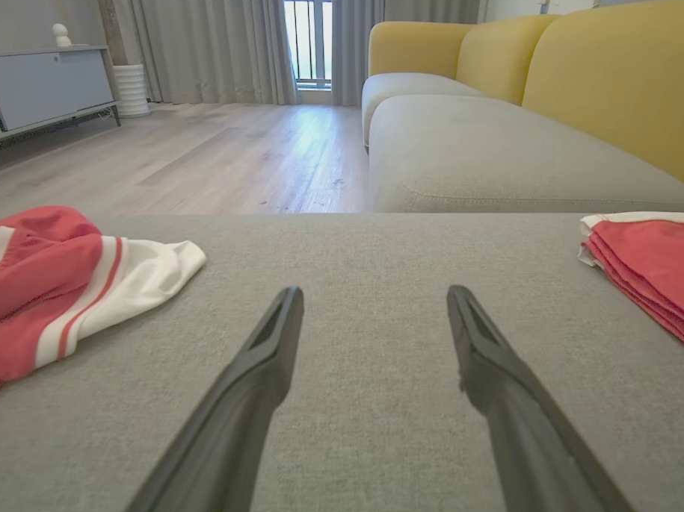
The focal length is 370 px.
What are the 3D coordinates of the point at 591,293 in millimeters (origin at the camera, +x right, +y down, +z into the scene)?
(178, 27, 244)

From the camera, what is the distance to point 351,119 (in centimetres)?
293.7

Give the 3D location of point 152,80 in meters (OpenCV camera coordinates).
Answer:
(-1.756, -1.636, 3.540)

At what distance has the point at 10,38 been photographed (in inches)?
86.06

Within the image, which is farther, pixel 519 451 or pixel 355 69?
pixel 355 69

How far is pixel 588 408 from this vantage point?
16.8cm

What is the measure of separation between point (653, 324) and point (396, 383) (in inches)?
6.95

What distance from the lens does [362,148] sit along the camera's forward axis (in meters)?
2.170

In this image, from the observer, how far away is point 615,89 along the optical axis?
882 mm

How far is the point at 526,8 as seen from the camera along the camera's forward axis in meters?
2.119

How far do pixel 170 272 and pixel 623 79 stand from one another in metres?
1.111

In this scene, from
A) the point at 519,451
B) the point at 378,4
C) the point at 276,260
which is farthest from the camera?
the point at 378,4

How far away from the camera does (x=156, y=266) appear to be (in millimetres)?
275

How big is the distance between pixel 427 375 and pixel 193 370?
0.128 meters

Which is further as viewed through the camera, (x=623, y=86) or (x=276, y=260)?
(x=623, y=86)

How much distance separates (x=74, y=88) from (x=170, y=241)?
8.370 ft

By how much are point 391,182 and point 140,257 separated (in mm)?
479

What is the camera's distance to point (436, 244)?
1.053ft

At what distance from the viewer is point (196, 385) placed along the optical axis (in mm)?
195

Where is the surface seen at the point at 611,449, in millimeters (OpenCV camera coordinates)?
(123, 89, 151)

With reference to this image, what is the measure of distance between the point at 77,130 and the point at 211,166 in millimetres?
1390

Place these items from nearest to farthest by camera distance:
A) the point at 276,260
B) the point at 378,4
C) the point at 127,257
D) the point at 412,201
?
the point at 127,257 → the point at 276,260 → the point at 412,201 → the point at 378,4

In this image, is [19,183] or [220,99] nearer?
[19,183]
